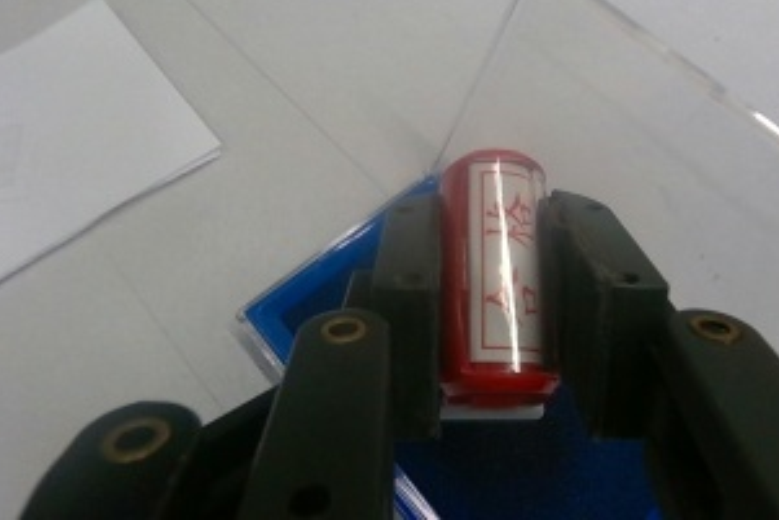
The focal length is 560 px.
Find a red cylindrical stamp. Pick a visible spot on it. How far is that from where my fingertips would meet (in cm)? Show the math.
Where the fingertips would meet: at (488, 241), depth ≈ 11.2 cm
Red cylindrical stamp: at (495, 376), depth ≈ 8.5 cm
Ahead = object depth - fingertip depth = 8.5 - 11.2 = -2.7 cm
Right of the fingertips ≈ -0.1 cm
Down from the fingertips ≈ 1.9 cm
Distance = √(ahead² + right² + down²) = √((-2.7)² + (-0.1)² + 1.9²) = 3.3 cm
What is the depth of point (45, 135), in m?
0.220
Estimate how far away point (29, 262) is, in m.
0.195
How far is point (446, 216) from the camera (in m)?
0.103
